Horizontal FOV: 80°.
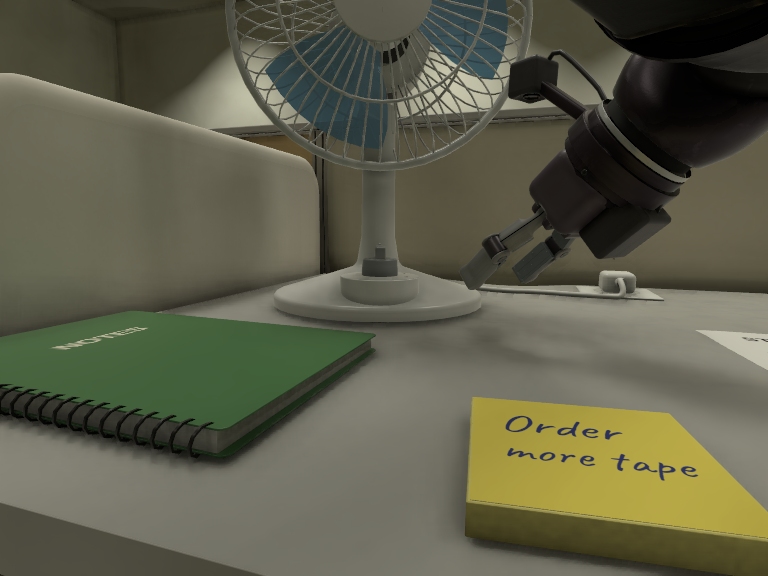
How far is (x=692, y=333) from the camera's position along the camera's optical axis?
35.4 centimetres

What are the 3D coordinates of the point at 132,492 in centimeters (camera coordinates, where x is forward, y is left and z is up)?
(14.0, 7.7, -6.3)

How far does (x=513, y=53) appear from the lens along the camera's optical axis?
10.813ft

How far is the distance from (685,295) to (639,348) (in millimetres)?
307

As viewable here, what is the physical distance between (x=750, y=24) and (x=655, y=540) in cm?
14.7

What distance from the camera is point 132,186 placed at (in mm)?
389

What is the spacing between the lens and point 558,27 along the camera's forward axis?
10.454 feet

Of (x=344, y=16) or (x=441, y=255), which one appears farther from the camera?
(x=441, y=255)

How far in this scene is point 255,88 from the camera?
0.403 meters

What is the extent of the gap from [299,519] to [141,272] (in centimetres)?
34.3

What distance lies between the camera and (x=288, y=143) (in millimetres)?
761

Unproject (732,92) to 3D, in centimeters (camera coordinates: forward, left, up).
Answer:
(20.7, -15.8, 8.9)

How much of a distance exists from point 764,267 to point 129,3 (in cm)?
494.9

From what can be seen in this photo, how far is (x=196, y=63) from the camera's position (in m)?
4.102

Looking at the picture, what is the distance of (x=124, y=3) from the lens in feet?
12.963

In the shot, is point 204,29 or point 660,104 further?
point 204,29

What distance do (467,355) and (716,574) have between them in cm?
18.4

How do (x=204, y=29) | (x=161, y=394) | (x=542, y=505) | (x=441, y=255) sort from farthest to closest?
(x=204, y=29), (x=441, y=255), (x=161, y=394), (x=542, y=505)

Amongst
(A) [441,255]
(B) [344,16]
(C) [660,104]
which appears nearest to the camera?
(C) [660,104]

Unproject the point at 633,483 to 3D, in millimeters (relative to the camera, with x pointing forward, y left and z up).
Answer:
(129, -70, -55)

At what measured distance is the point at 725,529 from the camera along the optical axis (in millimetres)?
109

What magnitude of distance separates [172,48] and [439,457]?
4978 mm

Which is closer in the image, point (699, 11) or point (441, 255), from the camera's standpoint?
point (699, 11)
